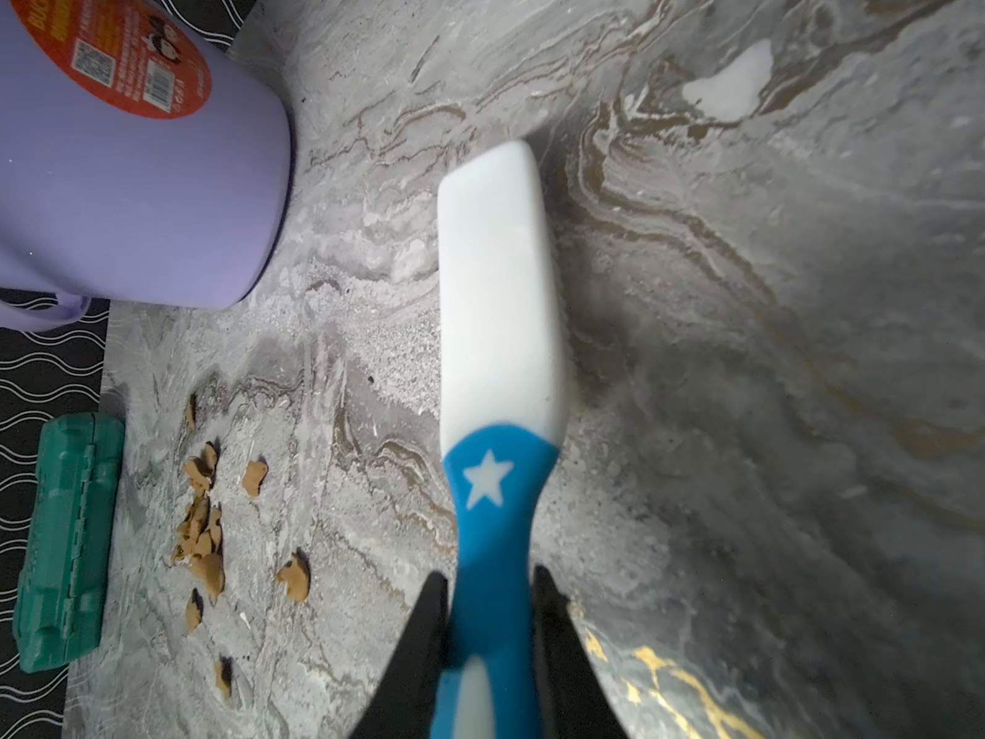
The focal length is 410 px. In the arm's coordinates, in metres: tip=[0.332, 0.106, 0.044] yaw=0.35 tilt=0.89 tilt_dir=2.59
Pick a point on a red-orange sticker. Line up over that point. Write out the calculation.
Red-orange sticker: pixel (116, 44)
Spot straight below the gripper: (568, 562)
Offset right in the image ≈ -0.185 m
Offset up in the image ≈ 0.208 m
Image right, in the arm's axes = (cos(yaw), sin(yaw)) = (cos(0.35), sin(0.35)) = (0.939, 0.343)
Image up, in the arm's axes = (-sin(yaw), cos(yaw)) = (-0.343, 0.939)
Move = offset right * image right + offset up * image up = -0.185 * (0.939, 0.343) + 0.208 * (-0.343, 0.939) = (-0.245, 0.132) m
New position = tip + move = (0.332, 0.106) + (-0.245, 0.132) = (0.087, 0.238) m
Distance to move = sqrt((-0.245)^2 + 0.132^2) = 0.278 m
Already lined up (within 0.02 m)? 0.278 >= 0.02, so no
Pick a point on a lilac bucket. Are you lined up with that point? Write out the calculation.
Lilac bucket: pixel (79, 198)
Spot straight below the gripper: (568, 562)
Offset right in the image ≈ -0.201 m
Offset up in the image ≈ 0.137 m
Image right, in the arm's axes = (cos(yaw), sin(yaw)) = (cos(0.35), sin(0.35)) = (0.939, 0.343)
Image up, in the arm's axes = (-sin(yaw), cos(yaw)) = (-0.343, 0.939)
Move = offset right * image right + offset up * image up = -0.201 * (0.939, 0.343) + 0.137 * (-0.343, 0.939) = (-0.236, 0.060) m
New position = tip + move = (0.332, 0.106) + (-0.236, 0.060) = (0.096, 0.166) m
Distance to move = sqrt((-0.236)^2 + 0.060^2) = 0.244 m
Lined up (within 0.02 m)? 0.244 >= 0.02, so no
